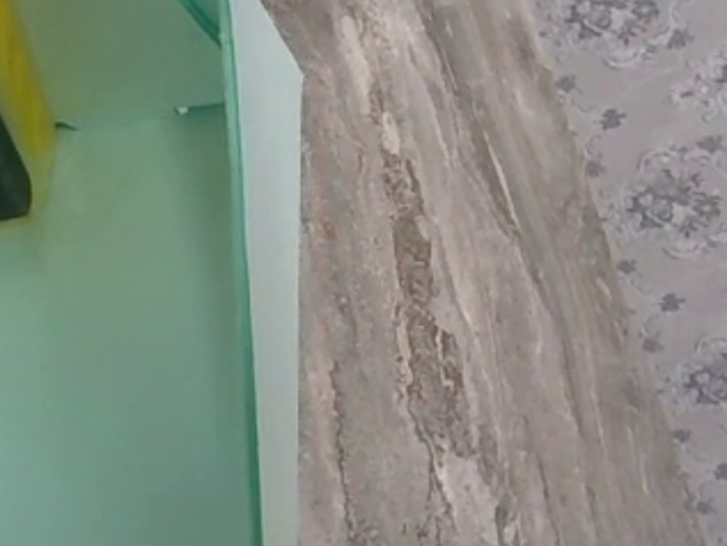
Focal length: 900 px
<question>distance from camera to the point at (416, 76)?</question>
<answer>Somewhere near 15.0 in.</answer>
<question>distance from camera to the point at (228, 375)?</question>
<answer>Somewhere near 4.8 in.</answer>
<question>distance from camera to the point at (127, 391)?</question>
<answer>Somewhere near 4.9 in.</answer>
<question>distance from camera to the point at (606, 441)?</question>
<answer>Somewhere near 18.7 in.</answer>
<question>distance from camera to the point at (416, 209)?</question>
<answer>Somewhere near 14.2 in.</answer>
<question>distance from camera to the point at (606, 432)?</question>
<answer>Somewhere near 18.8 in.</answer>
